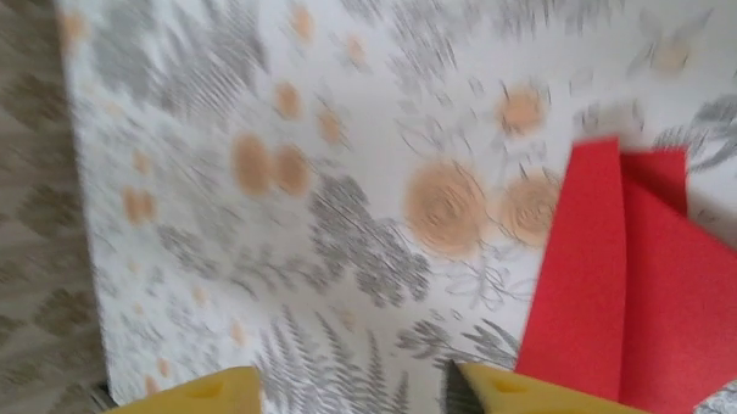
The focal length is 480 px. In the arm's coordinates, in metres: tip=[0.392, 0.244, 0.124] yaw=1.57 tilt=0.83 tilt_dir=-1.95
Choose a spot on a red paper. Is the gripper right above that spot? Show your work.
Red paper: at (632, 325)
Going straight down, the gripper lands at: (570, 265)
Gap right in the picture: about 0.022 m
Gap up in the picture: about -0.016 m
Picture right, in the arm's axes = (cos(yaw), sin(yaw)) = (cos(1.57), sin(1.57)) = (0.001, 1.000)
Picture up, in the arm's axes = (-sin(yaw), cos(yaw)) = (-1.000, 0.001)
Move = gap right * picture right + gap up * picture up = 0.022 * (0.001, 1.000) + (-0.016) * (-1.000, 0.001) = (0.016, 0.022) m
Target = tip + move = (0.392, 0.244) + (0.016, 0.022) = (0.408, 0.266) m
Distance to move = sqrt(0.016^2 + 0.022^2) = 0.027 m
Lined up (within 0.02 m)? 0.027 >= 0.02, so no
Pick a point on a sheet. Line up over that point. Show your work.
Sheet: at (331, 107)
Going straight down, the gripper lands at: (570, 265)
Gap right in the picture: about -0.124 m
Gap up in the picture: about 0.060 m
Picture right, in the arm's axes = (cos(yaw), sin(yaw)) = (cos(1.57), sin(1.57)) = (0.001, 1.000)
Picture up, in the arm's axes = (-sin(yaw), cos(yaw)) = (-1.000, 0.001)
Move = gap right * picture right + gap up * picture up = -0.124 * (0.001, 1.000) + 0.060 * (-1.000, 0.001) = (-0.060, -0.124) m
Target = tip + move = (0.392, 0.244) + (-0.060, -0.124) = (0.332, 0.120) m
Distance to move = sqrt((-0.060)^2 + (-0.124)^2) = 0.138 m
Lined up already (within 0.02 m)? 0.138 >= 0.02, so no
